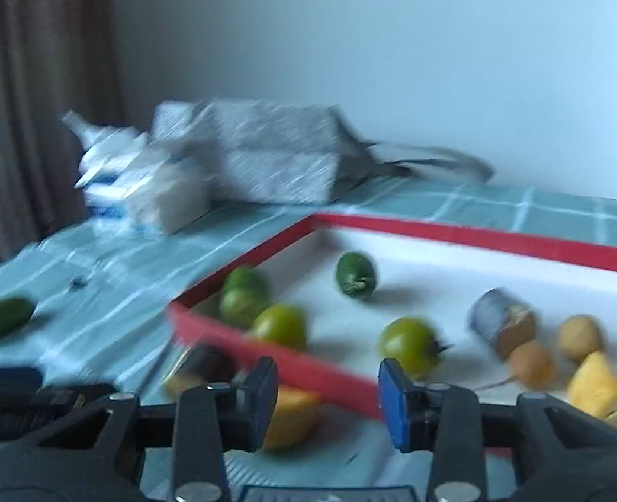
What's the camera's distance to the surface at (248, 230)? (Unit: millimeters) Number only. 484
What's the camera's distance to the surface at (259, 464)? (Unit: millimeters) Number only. 197
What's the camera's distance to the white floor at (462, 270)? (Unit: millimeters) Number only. 338
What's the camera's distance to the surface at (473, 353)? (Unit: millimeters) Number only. 250
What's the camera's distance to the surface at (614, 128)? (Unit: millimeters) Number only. 548
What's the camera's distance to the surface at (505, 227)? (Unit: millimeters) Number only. 415
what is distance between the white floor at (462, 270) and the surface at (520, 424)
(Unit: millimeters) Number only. 276
